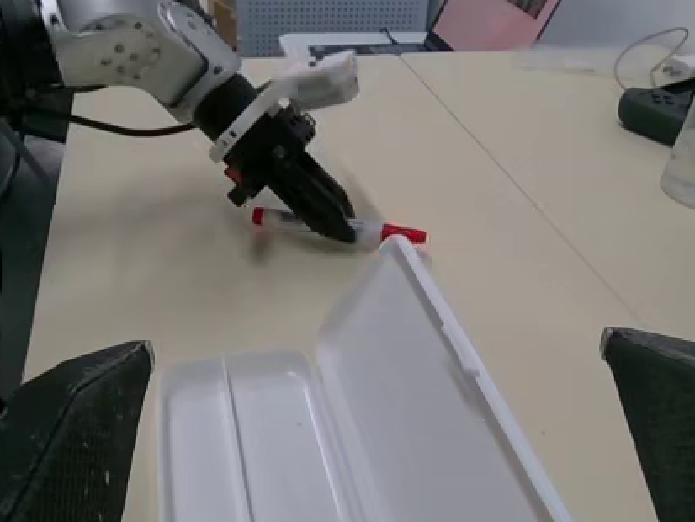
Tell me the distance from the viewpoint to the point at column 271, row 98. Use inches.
The point at column 271, row 98 sits about 17.6 in away.
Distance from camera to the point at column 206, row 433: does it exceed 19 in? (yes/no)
no
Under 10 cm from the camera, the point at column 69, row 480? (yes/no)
yes
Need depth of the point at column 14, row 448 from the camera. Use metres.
It's about 0.065 m away.
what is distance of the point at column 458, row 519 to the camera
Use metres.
The depth is 0.260 m.
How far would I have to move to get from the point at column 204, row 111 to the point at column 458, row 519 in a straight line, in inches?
The distance is about 12.8 in.
